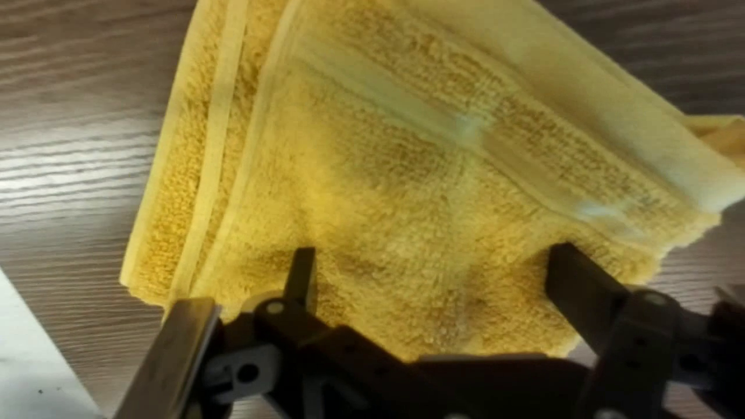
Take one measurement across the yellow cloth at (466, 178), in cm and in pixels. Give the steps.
True size ~ 17.7 cm
Endpoints: (166, 116), (706, 229)
Size in the image = sqrt((706 - 166)**2 + (229 - 116)**2) = 552 px
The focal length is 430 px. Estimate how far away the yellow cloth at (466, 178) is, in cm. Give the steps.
Depth = focal length * true size / size in the image = 430 * 17.7 / 552 = 13.8 cm
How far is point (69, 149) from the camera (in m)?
0.17
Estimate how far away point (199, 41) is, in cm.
12.8
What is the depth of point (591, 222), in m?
0.14
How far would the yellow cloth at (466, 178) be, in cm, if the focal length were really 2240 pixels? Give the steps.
Depth = focal length * true size / size in the image = 2240 * 17.7 / 552 = 71.8 cm
